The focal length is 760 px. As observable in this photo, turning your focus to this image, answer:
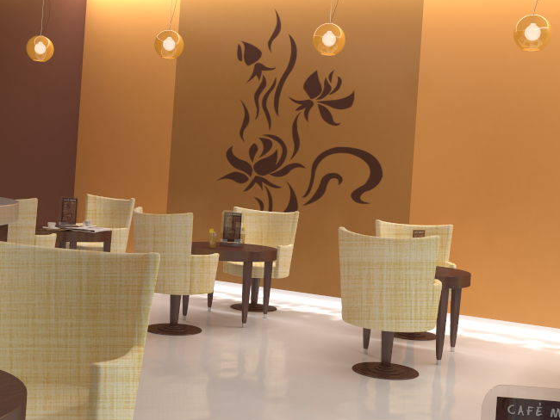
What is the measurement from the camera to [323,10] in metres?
8.37

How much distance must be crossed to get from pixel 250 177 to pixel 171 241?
283cm

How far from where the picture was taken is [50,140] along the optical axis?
9646 mm

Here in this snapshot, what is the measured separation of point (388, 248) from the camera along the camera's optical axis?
16.8 ft

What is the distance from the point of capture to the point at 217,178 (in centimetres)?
903

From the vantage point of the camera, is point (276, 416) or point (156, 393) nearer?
point (276, 416)

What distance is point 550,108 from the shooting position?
7.24 m

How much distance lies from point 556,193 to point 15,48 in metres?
6.27

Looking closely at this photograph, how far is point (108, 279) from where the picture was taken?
3.02m

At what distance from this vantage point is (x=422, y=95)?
25.7 feet

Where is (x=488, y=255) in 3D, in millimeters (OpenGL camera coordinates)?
(2059, -444, -7523)

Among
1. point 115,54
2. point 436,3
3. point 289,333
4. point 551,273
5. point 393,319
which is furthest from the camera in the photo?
point 115,54

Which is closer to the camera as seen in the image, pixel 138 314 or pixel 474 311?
pixel 138 314

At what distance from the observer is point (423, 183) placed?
7838mm

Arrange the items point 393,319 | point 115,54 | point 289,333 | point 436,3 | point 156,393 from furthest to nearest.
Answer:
point 115,54 → point 436,3 → point 289,333 → point 393,319 → point 156,393

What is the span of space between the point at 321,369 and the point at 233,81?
175 inches

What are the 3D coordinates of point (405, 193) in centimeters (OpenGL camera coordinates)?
(130, 18, -793)

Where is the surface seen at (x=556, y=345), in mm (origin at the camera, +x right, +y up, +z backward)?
(2497, -1221, -6902)

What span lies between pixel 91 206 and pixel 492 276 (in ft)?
15.1

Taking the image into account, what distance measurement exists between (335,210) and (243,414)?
4.23 m

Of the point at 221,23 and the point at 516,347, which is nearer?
the point at 516,347

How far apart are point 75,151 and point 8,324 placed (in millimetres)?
7357

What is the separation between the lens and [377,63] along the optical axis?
26.5 ft
